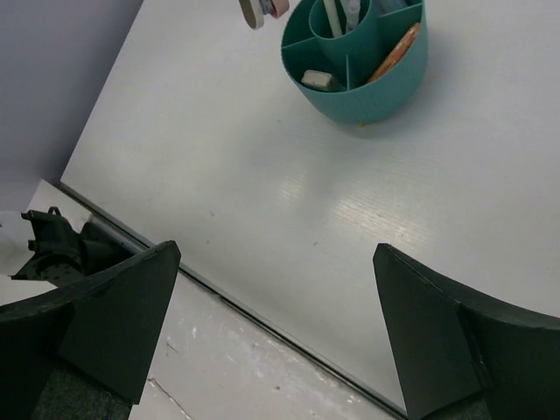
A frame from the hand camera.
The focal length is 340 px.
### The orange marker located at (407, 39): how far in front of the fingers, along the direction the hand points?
Around 26 cm forward.

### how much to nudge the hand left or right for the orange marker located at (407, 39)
Looks like 12 cm right.

